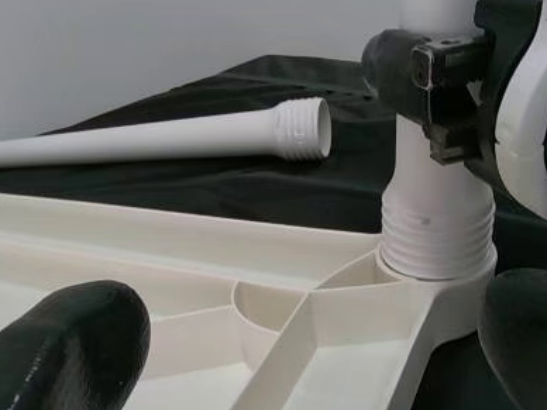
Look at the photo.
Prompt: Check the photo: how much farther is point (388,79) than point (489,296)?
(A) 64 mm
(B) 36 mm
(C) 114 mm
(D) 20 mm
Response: C

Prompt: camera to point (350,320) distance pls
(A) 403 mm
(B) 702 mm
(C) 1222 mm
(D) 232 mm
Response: D

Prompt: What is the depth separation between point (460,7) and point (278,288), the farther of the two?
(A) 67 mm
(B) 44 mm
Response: A

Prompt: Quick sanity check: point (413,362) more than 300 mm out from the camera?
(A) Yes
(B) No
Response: B

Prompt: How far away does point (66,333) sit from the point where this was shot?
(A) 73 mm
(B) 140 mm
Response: A

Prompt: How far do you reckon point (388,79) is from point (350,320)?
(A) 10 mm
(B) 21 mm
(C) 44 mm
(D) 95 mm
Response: D

